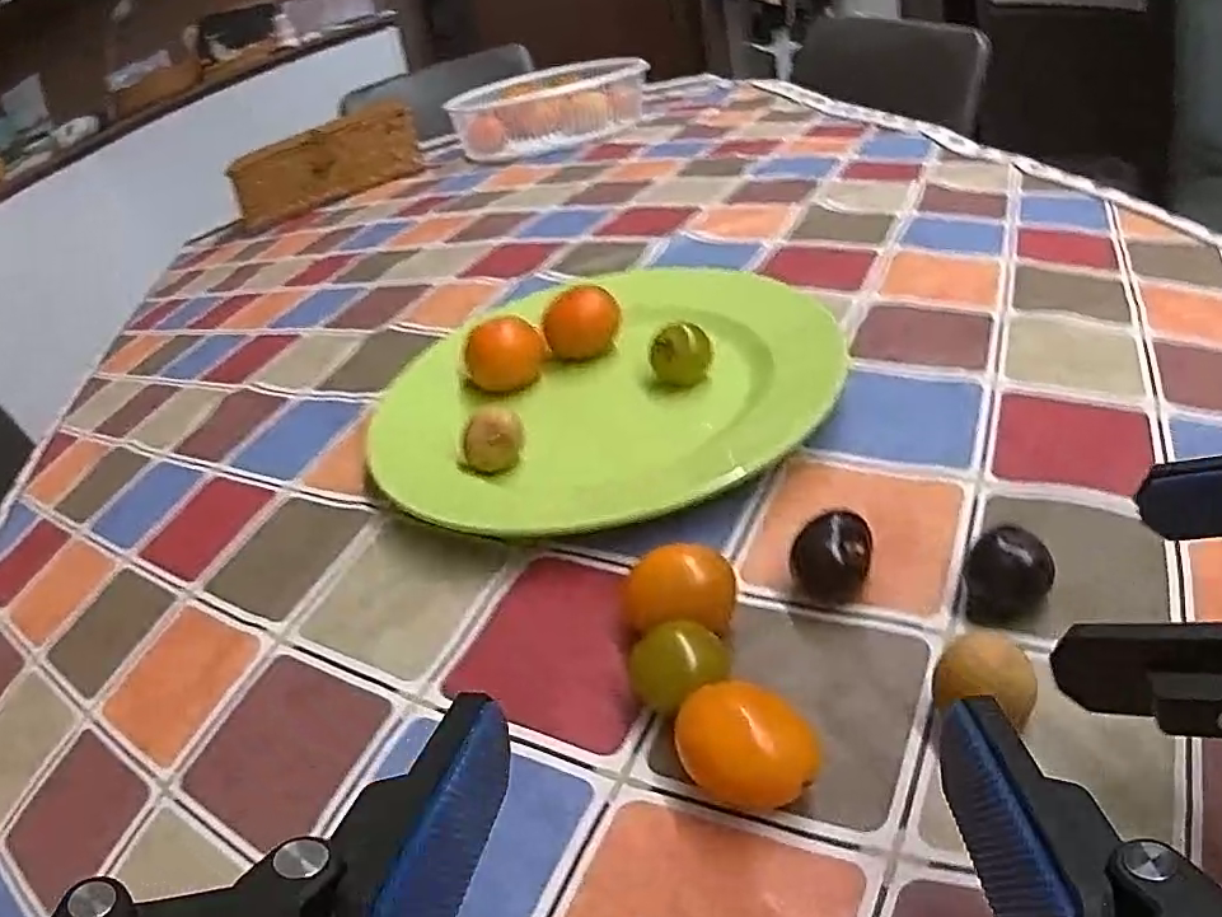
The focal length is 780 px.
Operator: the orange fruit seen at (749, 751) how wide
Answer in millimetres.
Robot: Edge to edge, the orange fruit seen at (749, 751) spans 37 mm.
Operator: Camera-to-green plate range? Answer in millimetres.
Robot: The photo places the green plate at a depth of 324 mm.
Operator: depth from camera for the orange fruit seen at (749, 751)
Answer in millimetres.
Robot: Along the camera's viewing axis, the orange fruit seen at (749, 751) is 182 mm out.
